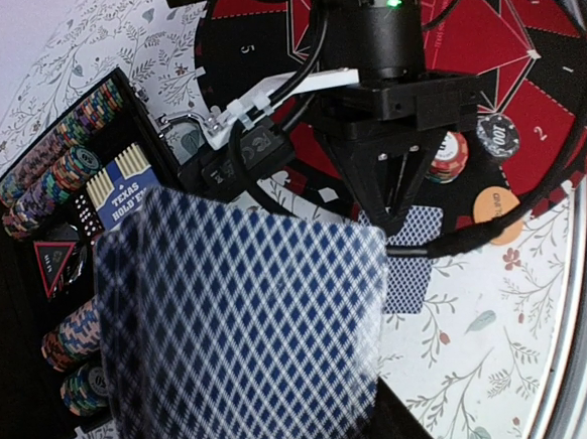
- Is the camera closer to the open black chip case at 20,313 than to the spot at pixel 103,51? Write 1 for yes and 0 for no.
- 1
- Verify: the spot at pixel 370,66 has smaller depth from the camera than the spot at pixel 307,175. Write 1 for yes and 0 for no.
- 1
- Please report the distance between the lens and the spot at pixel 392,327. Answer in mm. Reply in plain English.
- The camera is 243 mm from the spot at pixel 392,327.
